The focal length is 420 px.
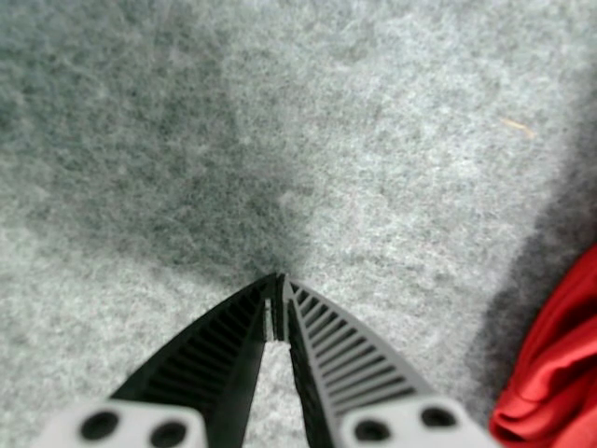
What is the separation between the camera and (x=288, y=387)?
13.5 centimetres

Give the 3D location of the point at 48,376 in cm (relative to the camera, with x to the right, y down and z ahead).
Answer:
(-7.3, 4.7, 12.8)

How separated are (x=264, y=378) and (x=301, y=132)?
7.7 centimetres

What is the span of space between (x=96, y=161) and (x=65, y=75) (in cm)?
2.2

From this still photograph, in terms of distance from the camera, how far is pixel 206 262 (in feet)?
0.399

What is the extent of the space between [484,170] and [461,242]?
0.022 meters

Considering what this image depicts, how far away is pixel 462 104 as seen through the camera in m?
0.115

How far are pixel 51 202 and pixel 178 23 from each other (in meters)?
0.057

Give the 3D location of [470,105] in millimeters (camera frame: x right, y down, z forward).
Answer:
(48, -31, 115)

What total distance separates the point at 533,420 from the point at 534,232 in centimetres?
6.1

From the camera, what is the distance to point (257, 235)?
12.1cm

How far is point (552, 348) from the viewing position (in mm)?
133

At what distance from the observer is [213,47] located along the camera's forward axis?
10.6 cm

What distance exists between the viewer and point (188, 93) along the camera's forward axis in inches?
4.28

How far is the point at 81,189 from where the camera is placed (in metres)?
0.113

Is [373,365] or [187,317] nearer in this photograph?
[373,365]

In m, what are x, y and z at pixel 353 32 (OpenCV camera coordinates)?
(0.015, -0.047, 0.108)

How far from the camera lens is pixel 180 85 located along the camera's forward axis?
4.25 inches

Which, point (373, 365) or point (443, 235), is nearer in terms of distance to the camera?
point (373, 365)
